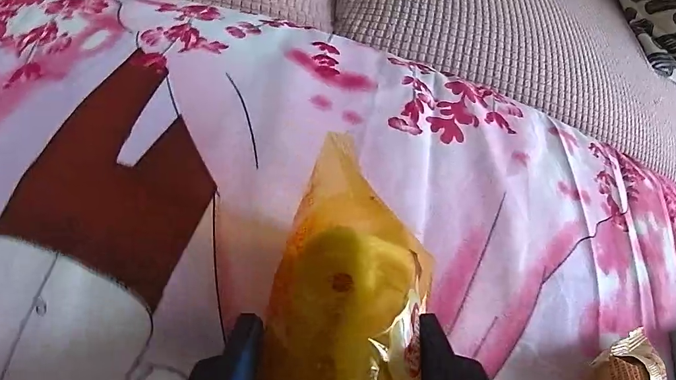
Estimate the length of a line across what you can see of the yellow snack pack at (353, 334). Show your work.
Real size ≈ 4.3 cm
Edges: (266, 318), (418, 346)
Apparent size = √((418 - 266)² + (346 - 318)²) = 155 px
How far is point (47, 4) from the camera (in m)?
0.181
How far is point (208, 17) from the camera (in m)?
0.209
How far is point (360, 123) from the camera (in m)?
0.195
